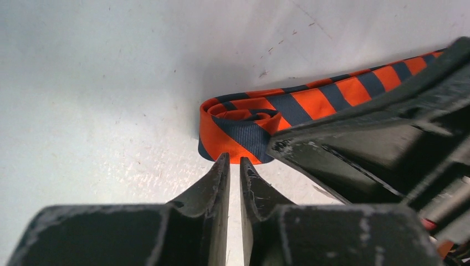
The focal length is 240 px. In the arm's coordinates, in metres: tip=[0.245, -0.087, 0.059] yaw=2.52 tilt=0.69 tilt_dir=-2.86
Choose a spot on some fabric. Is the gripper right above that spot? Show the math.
Fabric: pixel (240, 134)
Spot straight below the gripper: (222, 152)
Offset right in the picture: about 0.008 m
Offset up in the picture: about 0.014 m
Picture right, in the arm's axes = (cos(yaw), sin(yaw)) = (cos(2.52), sin(2.52)) = (-0.813, 0.582)
Picture up, in the arm's axes = (-sin(yaw), cos(yaw)) = (-0.582, -0.813)
Move = offset right * picture right + offset up * picture up = 0.008 * (-0.813, 0.582) + 0.014 * (-0.582, -0.813) = (-0.015, -0.007) m
New position = tip + move = (0.245, -0.087) + (-0.015, -0.007) = (0.230, -0.094) m
Length of the move = sqrt((-0.015)^2 + (-0.007)^2) = 0.017 m
Lined up (within 0.02 m)? 0.017 < 0.02, so yes
